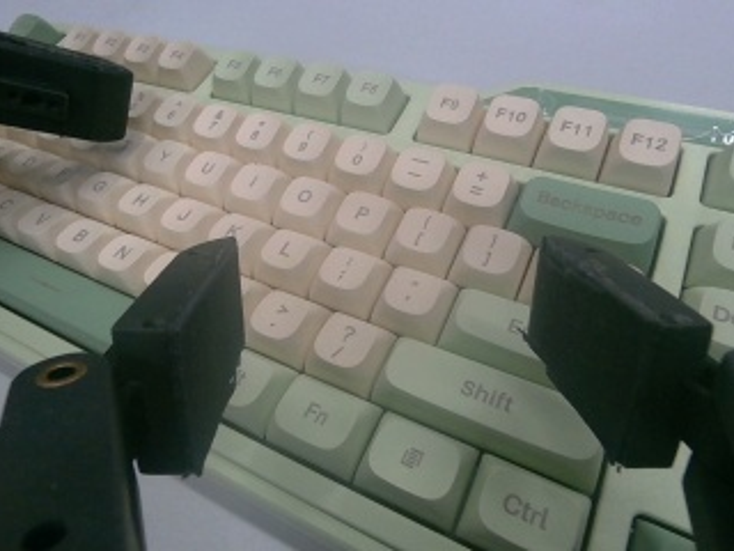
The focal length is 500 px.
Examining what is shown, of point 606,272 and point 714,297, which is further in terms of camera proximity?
point 714,297

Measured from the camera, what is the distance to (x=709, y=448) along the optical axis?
0.07 metres

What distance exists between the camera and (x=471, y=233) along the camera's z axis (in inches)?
5.24

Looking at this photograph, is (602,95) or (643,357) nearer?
(643,357)

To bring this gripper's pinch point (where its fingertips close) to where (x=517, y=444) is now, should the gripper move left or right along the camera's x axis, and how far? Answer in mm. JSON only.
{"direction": "right", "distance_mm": 26}

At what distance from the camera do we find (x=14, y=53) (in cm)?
13.8

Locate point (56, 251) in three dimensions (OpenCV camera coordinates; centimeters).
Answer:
(-9.7, -0.8, 15.2)

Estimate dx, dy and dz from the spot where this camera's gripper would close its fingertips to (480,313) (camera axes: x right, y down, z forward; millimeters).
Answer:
(22, 1, 9)

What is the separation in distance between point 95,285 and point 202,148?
0.06 metres

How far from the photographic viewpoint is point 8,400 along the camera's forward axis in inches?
2.39

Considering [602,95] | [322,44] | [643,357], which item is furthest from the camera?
[322,44]

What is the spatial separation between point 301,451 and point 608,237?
0.09m

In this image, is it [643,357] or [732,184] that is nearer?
[643,357]

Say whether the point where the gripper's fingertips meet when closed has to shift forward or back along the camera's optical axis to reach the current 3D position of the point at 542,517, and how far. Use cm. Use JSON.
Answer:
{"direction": "back", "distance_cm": 1.7}

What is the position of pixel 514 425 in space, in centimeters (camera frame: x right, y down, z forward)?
(3.1, 3.1, 10.5)

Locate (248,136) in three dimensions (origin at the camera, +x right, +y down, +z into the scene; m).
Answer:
(-0.039, -0.046, 0.164)

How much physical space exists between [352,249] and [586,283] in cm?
7.0

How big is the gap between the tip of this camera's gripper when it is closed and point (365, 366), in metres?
0.01

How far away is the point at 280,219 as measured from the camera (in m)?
0.15

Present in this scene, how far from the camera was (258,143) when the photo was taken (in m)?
0.16

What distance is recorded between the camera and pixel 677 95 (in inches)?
8.00

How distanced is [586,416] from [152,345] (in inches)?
2.65

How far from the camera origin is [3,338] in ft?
0.47

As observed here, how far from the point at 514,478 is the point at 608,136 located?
102 millimetres

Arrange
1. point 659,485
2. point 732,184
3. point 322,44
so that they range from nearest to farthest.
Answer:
1. point 659,485
2. point 732,184
3. point 322,44

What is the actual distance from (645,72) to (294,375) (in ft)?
0.65

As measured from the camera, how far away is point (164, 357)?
0.220 feet
